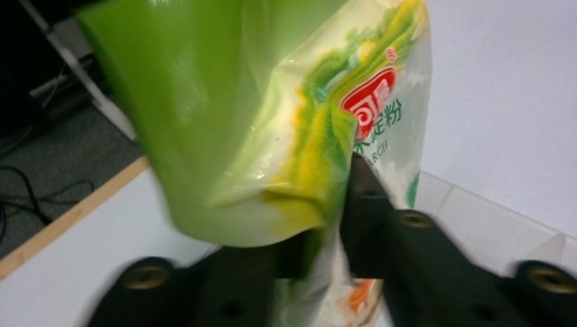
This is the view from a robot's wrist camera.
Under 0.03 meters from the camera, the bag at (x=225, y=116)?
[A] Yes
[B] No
[B] No
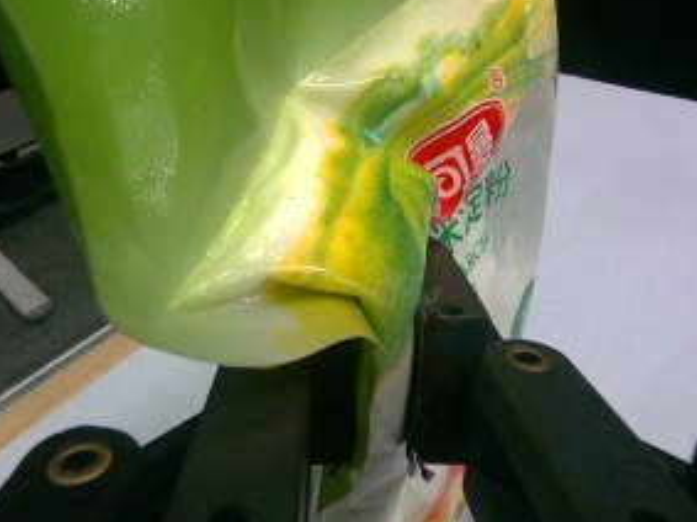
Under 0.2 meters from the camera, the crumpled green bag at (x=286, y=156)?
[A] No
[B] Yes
[B] Yes
